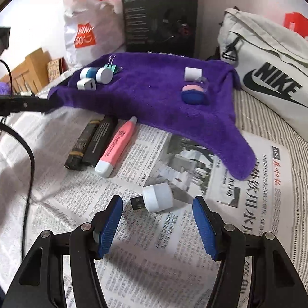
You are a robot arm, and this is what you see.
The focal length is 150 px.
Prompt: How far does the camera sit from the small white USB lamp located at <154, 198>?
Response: 11.0 cm

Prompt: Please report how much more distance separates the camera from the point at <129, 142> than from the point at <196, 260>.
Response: 8.4 cm

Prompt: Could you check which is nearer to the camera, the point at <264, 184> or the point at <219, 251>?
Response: The point at <219, 251>

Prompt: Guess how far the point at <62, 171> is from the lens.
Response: 15.1 cm

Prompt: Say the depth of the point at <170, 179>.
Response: 14.2 cm

